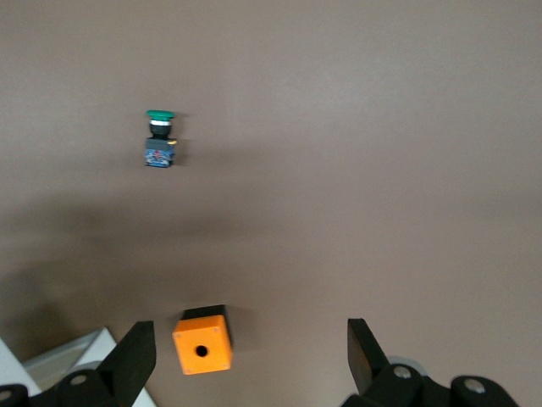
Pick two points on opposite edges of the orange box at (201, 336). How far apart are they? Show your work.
Actual size ≈ 9.8 cm
Edge pixels: (197, 308), (207, 371)
Apparent size = √((207 − 197)² + (371 − 308)²) = 64 px
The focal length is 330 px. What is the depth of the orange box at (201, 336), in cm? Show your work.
Distance from the camera = focal length × actual size ÷ apparent size = 330 × 9.8 ÷ 64 = 50.5 cm
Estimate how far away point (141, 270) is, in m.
0.539
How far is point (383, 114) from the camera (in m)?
0.475
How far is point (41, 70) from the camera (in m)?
0.463
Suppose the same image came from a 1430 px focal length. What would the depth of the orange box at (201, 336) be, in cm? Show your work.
Distance from the camera = focal length × actual size ÷ apparent size = 1430 × 9.8 ÷ 64 = 219.0 cm
